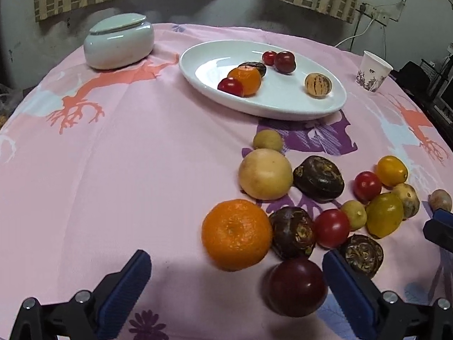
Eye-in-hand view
Would a ruler show the fruit at 237,229 as wider than 5.7 cm? Write 1 for yes and 0 for no.
Answer:
0
